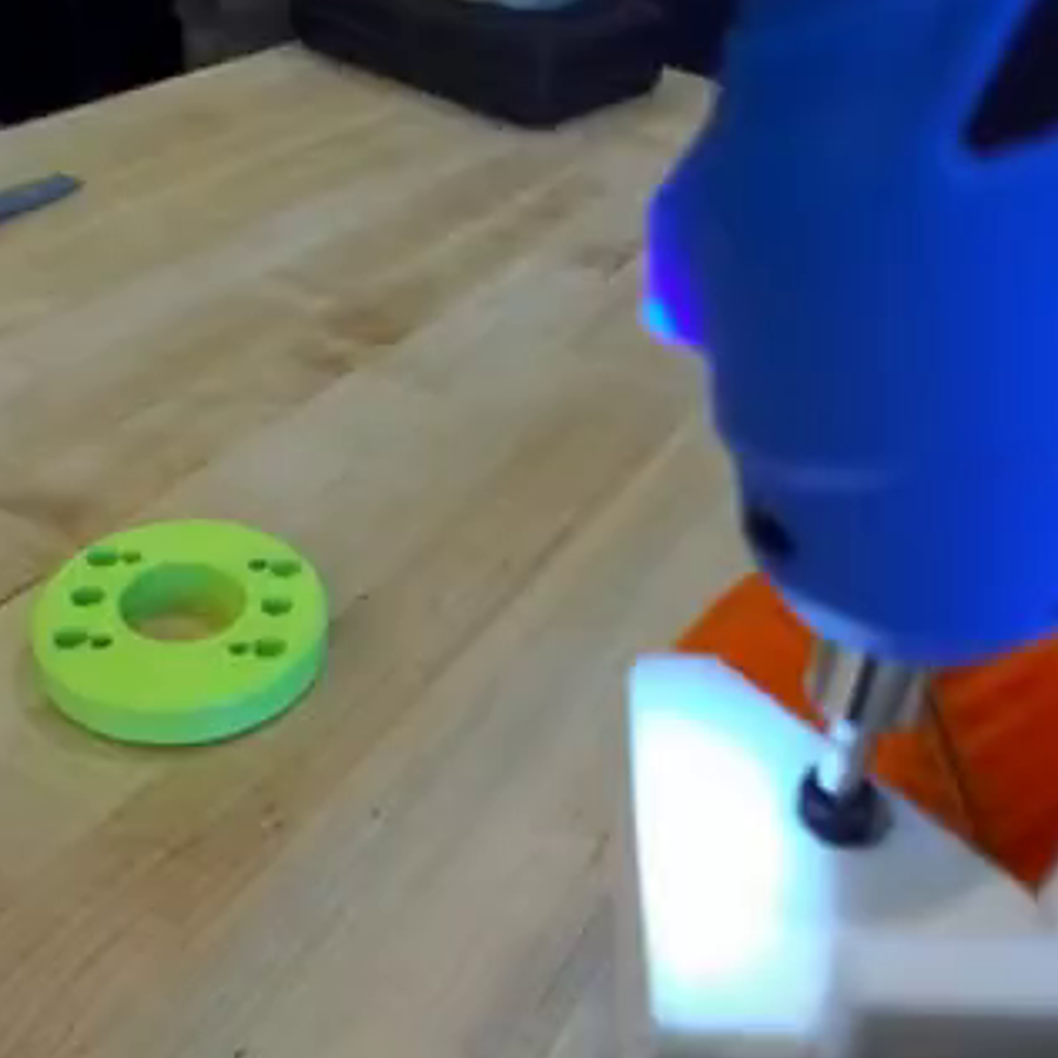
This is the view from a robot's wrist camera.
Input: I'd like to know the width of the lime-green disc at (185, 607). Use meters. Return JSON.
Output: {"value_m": 0.087}
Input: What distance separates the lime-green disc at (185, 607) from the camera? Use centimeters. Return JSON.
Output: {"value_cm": 40.1}
